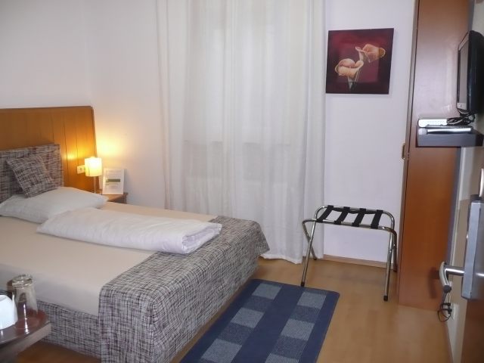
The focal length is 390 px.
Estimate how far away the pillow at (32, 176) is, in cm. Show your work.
Opposite edges: (22, 157), (41, 193)
Actual size ≈ 36.3 cm
Size in pixels = √((41 − 22)² + (193 − 157)²) = 41 px
Distance = focal length × actual size / size in pixels = 390 × 36.3 / 41 = 345.3 cm
